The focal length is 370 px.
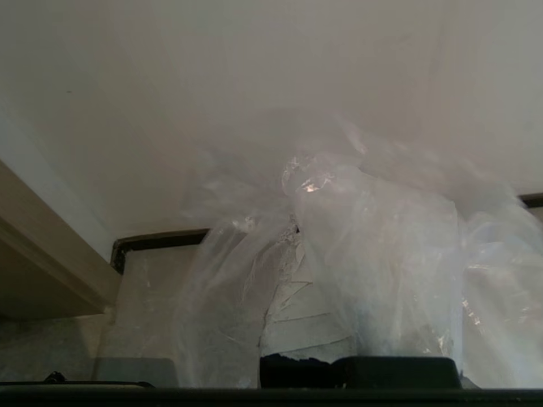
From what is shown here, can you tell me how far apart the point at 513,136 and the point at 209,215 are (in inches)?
25.05

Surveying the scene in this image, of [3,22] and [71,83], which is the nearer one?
[3,22]

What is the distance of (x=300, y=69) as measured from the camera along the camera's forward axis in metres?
0.54

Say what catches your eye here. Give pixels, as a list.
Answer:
- crinkled clear plastic trash bag [396, 271]

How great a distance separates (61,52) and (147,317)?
0.52 metres

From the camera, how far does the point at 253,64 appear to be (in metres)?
0.53

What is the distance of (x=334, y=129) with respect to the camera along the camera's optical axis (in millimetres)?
631

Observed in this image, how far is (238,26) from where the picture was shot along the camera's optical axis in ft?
1.60

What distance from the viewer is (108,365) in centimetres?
73.8

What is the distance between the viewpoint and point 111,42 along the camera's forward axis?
1.643 ft

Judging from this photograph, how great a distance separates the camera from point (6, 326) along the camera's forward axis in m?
0.81

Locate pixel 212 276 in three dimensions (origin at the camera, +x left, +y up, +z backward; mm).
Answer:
(126, -159, -813)

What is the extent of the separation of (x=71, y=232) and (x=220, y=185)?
10.87 inches

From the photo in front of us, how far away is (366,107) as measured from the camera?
597mm

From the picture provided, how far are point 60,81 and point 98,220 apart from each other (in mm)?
340

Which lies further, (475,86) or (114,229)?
(114,229)

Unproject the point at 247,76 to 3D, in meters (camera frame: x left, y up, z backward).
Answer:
(0.034, 0.187, -0.545)
